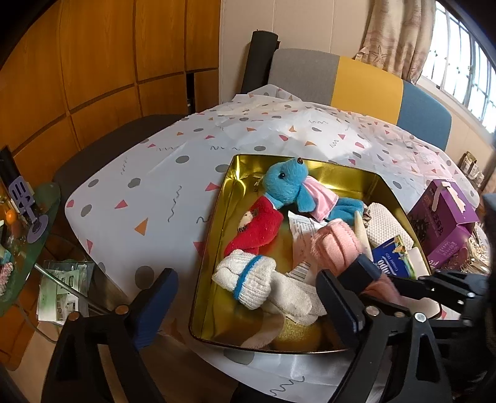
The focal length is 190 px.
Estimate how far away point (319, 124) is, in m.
0.517
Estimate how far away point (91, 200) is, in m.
0.295
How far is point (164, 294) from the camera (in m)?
0.087
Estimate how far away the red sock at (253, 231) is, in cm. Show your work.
Actual span ≈ 3.8 cm
Endpoints: (243, 226), (271, 242)
Apparent span = √((271 − 243)² + (242 − 226)²) = 32 px
Depth = focal length × actual span / apparent span = 190 × 3.8 / 32 = 22.6 cm
